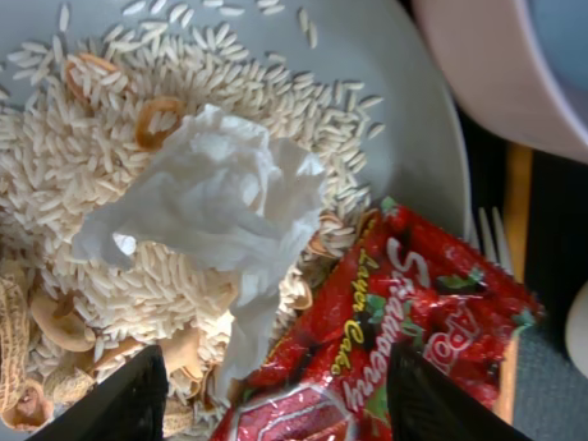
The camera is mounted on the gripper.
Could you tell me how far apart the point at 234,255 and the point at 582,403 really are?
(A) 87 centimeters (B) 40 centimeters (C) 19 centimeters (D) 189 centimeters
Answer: (C) 19 centimeters
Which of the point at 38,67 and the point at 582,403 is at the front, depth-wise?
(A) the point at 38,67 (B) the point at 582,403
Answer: (A) the point at 38,67
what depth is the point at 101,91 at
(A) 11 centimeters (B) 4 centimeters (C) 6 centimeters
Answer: (A) 11 centimeters
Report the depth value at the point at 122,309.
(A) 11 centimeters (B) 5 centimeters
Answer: (A) 11 centimeters
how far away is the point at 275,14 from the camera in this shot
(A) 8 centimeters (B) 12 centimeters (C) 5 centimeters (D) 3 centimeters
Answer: (B) 12 centimeters
